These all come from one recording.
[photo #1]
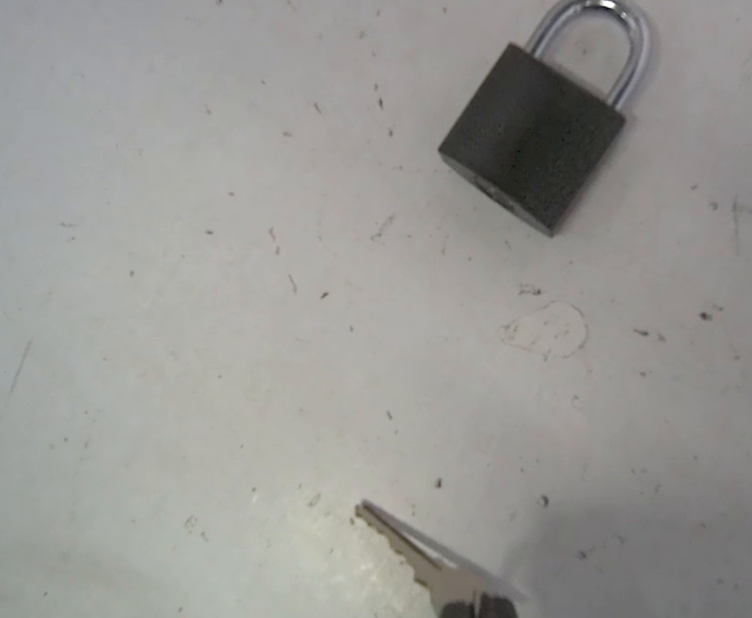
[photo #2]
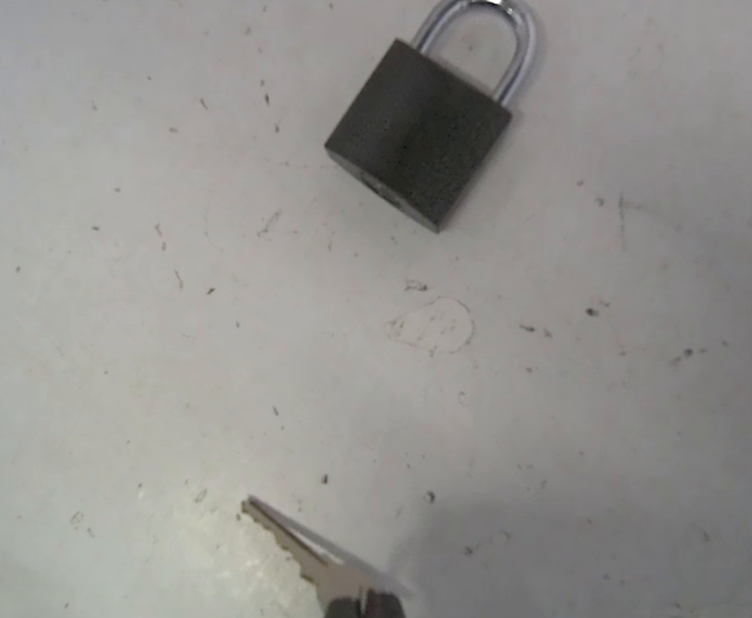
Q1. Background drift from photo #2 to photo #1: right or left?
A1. right

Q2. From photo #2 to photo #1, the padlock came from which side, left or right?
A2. left

